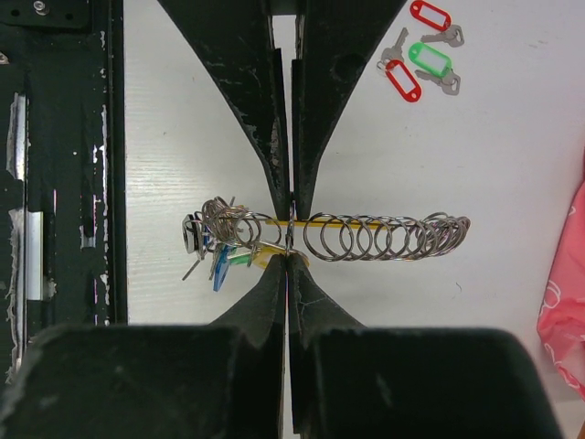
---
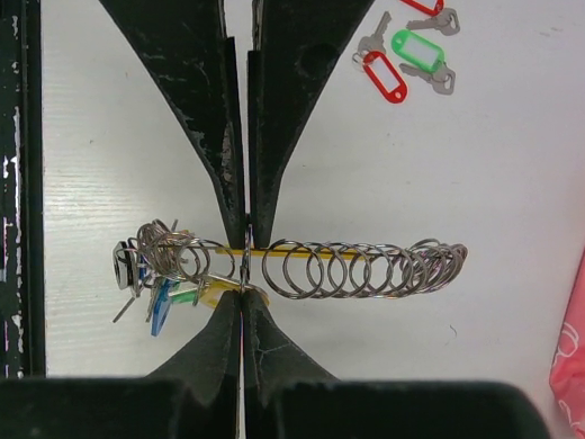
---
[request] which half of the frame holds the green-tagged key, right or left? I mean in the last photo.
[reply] Right
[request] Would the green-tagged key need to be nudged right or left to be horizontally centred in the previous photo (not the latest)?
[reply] Left
